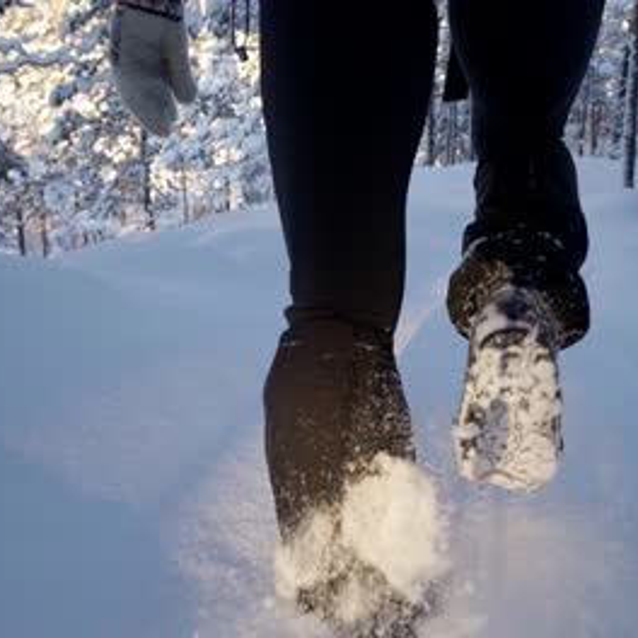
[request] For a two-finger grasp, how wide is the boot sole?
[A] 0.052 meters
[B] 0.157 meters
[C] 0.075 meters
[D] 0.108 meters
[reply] D
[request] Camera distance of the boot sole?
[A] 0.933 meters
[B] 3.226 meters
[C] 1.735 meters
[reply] A
